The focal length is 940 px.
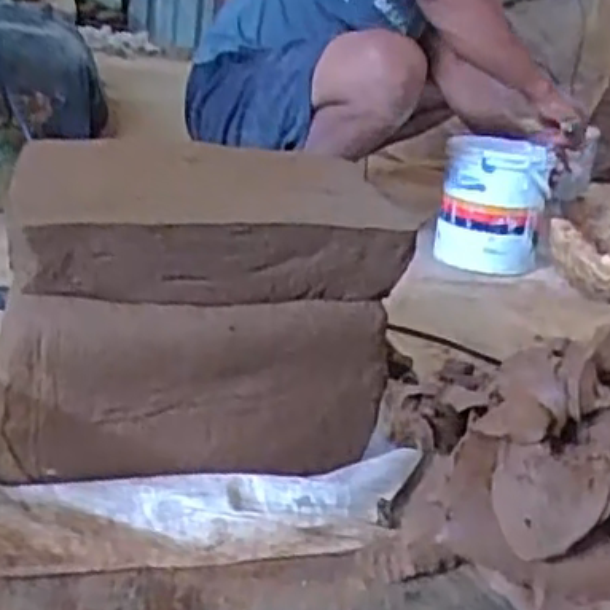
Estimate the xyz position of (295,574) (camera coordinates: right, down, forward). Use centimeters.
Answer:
(-0.7, 20.7, 72.0)

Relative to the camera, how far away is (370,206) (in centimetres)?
87.3

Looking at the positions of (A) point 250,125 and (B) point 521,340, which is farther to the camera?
(A) point 250,125

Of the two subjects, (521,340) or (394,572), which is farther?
(521,340)

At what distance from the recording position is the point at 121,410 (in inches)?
30.69

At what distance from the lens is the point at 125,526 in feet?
2.443

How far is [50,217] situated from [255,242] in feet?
0.504

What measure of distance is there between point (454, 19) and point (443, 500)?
846 mm

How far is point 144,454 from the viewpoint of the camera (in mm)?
806

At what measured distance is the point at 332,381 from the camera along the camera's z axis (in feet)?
2.699

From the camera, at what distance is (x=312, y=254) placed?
0.752m

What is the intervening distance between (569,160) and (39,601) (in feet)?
3.678

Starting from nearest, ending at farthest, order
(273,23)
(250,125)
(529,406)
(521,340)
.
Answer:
1. (529,406)
2. (521,340)
3. (250,125)
4. (273,23)

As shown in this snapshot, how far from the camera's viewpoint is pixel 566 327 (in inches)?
50.57

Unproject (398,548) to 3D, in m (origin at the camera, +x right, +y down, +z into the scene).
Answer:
(0.076, 0.196, 0.753)

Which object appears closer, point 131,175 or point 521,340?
point 131,175

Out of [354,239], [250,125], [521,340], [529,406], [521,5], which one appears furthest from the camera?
[521,5]

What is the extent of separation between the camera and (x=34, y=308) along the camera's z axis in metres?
0.757

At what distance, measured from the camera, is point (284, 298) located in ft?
2.547

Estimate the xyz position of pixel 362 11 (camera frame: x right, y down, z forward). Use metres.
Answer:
(0.096, -0.490, 1.589)

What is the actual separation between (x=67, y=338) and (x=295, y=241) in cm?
19.0

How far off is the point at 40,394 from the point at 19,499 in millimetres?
93

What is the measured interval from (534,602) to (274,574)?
0.642ft
